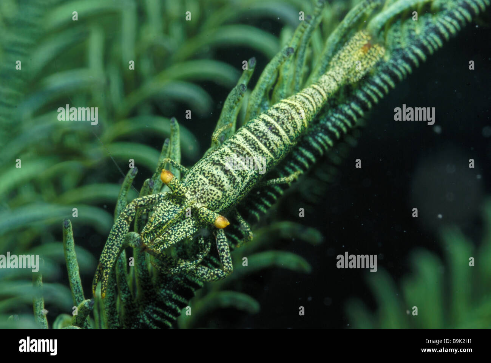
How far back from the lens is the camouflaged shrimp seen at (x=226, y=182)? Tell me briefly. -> It's roughly 2.9cm from the lens.
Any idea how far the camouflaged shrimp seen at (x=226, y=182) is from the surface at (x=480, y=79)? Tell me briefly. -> The distance is about 2.1cm.
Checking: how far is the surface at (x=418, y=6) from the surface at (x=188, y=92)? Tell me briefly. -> I'd say 1.8cm.
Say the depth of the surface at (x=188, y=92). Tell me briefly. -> Its depth is about 3.5cm.
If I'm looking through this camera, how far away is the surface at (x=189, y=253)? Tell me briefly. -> About 3.0cm from the camera.
